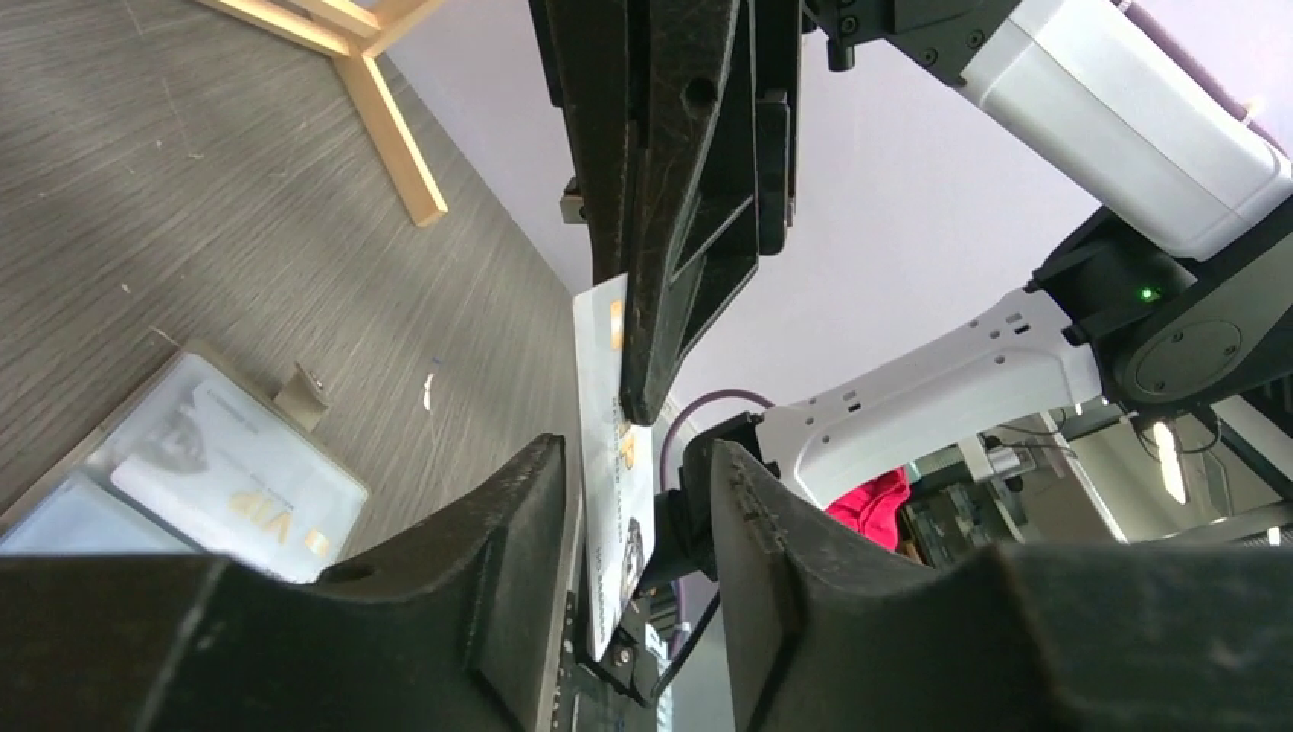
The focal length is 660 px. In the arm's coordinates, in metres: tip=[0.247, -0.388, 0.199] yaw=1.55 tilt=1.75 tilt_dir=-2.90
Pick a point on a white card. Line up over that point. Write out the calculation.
White card: at (599, 359)
Going straight down, the gripper lands at: (608, 463)
Gap right in the image ≈ -0.020 m
Gap up in the image ≈ 0.007 m
Image right, in the arm's axes = (cos(yaw), sin(yaw)) = (cos(1.55), sin(1.55)) = (0.021, 1.000)
Image up, in the arm's axes = (-sin(yaw), cos(yaw)) = (-1.000, 0.021)
Move = gap right × image right + gap up × image up = -0.020 × (0.021, 1.000) + 0.007 × (-1.000, 0.021) = (-0.007, -0.020) m
Goal = tip + move = (0.247, -0.388) + (-0.007, -0.020) = (0.240, -0.408) m
Length of the move = √((-0.007)² + (-0.020)²) = 0.021 m
Already lined up (within 0.02 m)? 0.021 ≥ 0.02, so no
